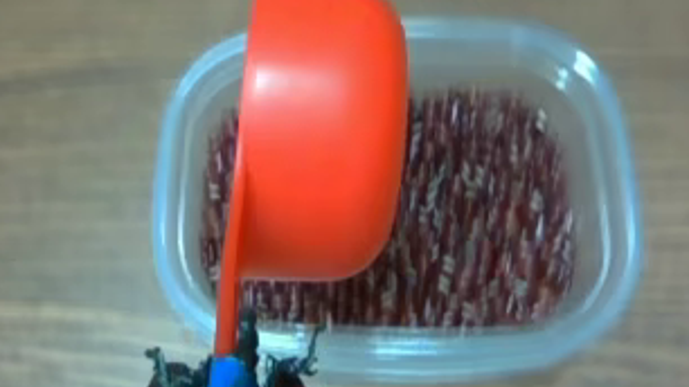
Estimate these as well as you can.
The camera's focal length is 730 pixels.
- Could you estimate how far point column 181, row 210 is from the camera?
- 25.1 centimeters.
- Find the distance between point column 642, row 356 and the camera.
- 30.3 centimeters.
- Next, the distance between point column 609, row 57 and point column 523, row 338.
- 15.9 centimeters.
